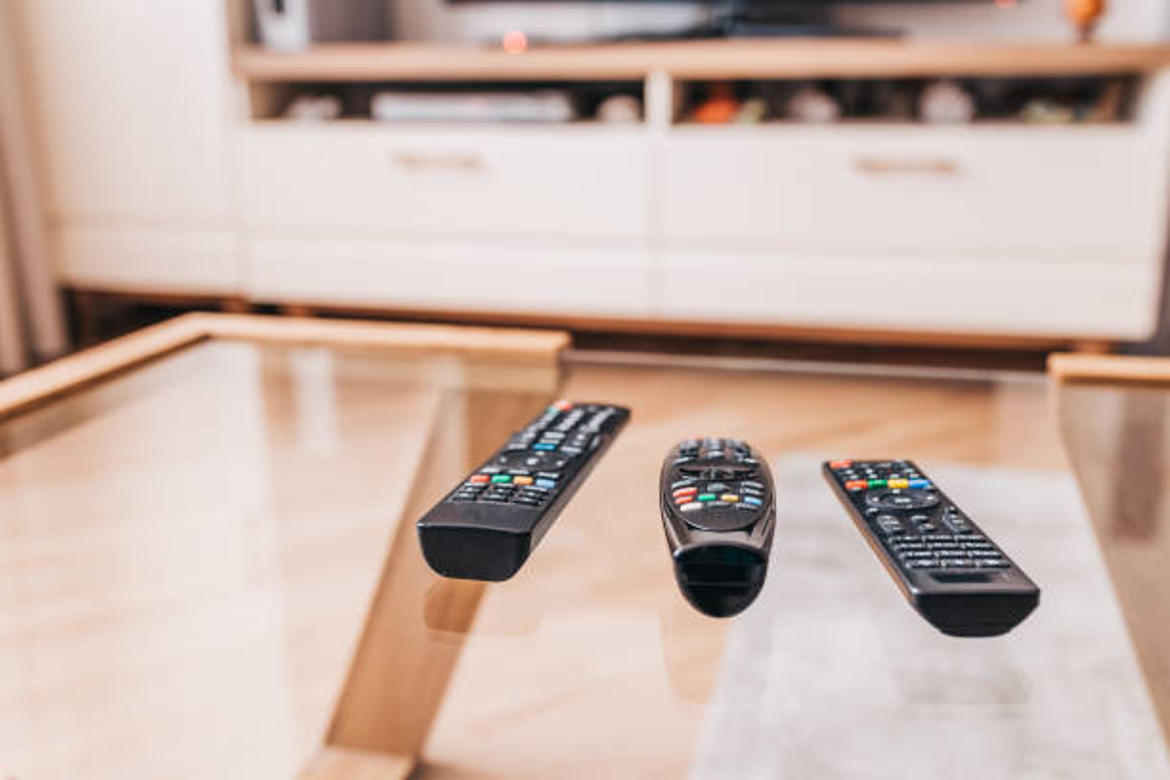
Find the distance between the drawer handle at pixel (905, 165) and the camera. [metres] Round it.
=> I'd estimate 2.56 metres.
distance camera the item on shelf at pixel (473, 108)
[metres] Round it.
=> Depth: 2.73 metres.
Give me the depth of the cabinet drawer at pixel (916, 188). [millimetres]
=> 2575 millimetres, roughly.
